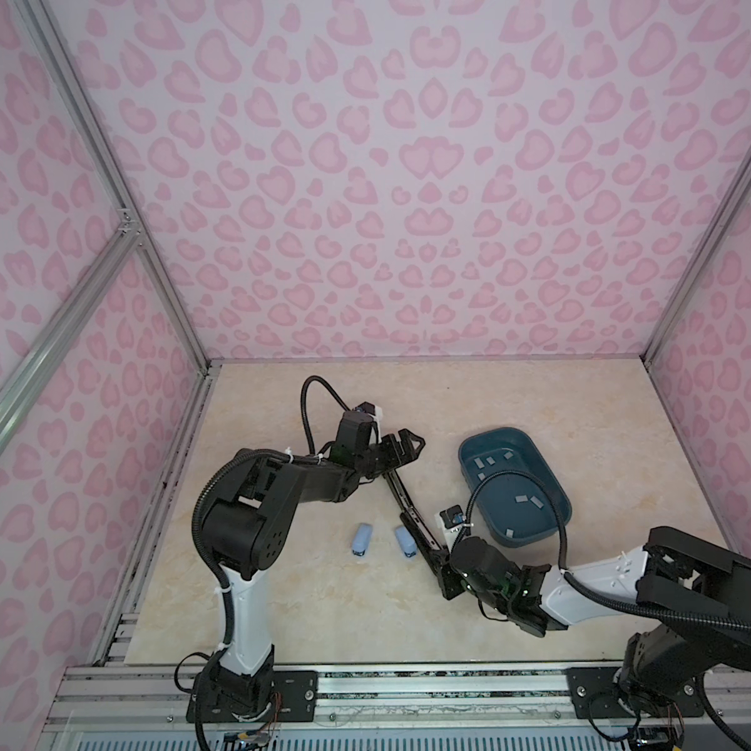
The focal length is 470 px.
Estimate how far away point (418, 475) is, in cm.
100.6
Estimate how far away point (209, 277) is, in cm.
107.9
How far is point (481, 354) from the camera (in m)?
1.26
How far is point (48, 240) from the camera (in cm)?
75.7
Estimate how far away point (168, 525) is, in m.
0.95
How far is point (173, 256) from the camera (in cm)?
103.0
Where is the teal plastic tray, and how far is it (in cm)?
(512, 506), 96.0 cm
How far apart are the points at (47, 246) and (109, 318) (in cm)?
17.0
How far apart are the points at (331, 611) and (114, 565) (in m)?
0.45
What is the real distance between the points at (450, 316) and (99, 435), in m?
0.80
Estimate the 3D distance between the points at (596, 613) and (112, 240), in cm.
103.1
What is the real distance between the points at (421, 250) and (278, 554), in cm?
72.5
